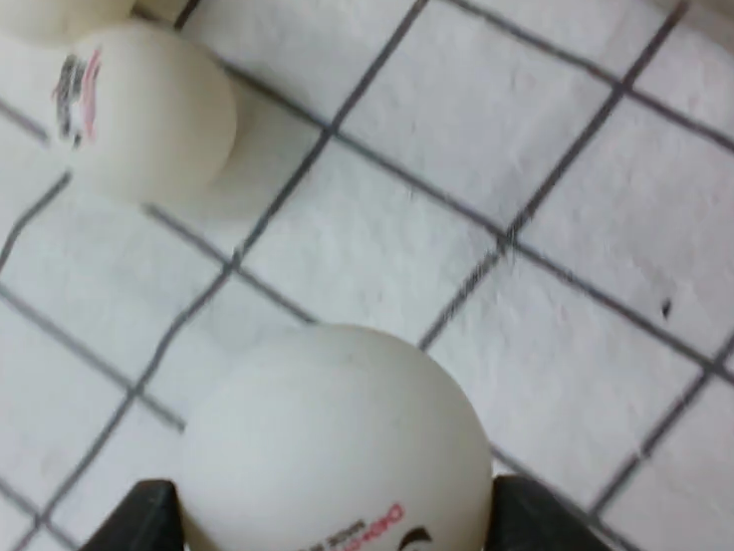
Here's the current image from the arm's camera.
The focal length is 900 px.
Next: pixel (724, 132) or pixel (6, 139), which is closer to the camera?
pixel (724, 132)

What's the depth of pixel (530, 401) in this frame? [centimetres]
18.7 centimetres

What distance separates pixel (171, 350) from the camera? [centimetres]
20.3 centimetres

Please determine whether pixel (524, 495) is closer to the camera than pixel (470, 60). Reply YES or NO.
YES

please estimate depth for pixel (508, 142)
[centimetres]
19.4 centimetres

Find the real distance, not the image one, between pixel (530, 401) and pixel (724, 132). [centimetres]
6.5 centimetres

